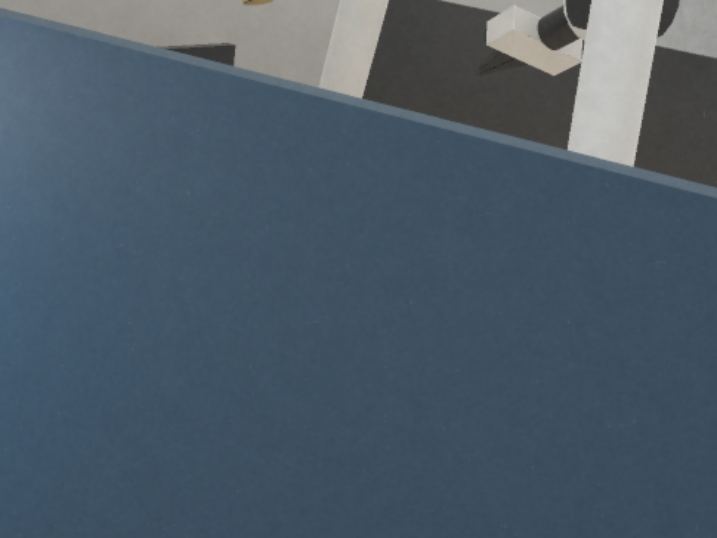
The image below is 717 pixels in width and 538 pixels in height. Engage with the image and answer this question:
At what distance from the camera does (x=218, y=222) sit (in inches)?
18.36

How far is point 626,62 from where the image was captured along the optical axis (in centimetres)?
101.3

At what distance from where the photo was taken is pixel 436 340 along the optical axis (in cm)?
42.5

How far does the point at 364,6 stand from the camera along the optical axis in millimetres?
1329

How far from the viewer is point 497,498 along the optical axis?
1.417 ft

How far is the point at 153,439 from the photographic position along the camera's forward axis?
52.6cm

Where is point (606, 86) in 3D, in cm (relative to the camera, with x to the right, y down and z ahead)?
(28.2, -20.8, 102.4)

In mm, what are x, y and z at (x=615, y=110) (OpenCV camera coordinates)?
(293, -182, 1026)

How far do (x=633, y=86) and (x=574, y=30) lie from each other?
0.244 meters

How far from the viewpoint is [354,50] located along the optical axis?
136.5cm

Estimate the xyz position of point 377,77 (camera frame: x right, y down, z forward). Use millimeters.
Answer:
(37, -365, 1762)

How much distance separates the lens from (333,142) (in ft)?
1.392

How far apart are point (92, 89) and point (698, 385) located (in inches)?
12.87

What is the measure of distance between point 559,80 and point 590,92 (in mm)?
582

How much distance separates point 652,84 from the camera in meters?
1.523
